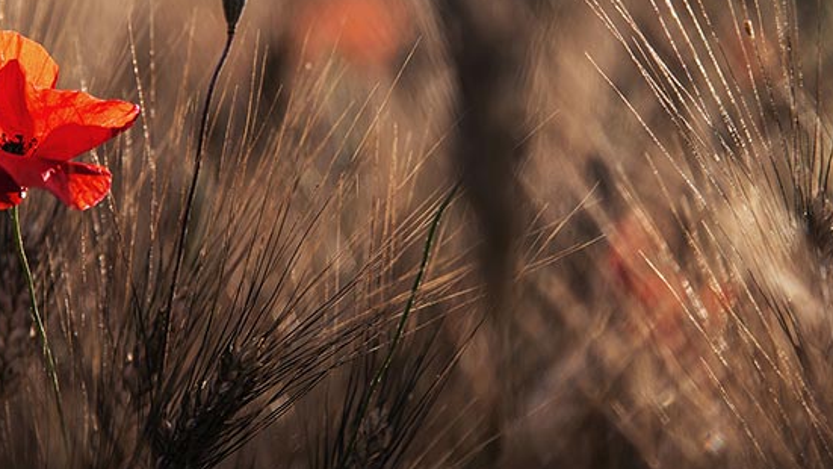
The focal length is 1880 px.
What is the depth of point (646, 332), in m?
0.539
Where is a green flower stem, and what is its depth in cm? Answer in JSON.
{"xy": [188, 203], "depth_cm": 51.6}
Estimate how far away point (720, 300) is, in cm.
52.8
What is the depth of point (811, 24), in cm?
53.7
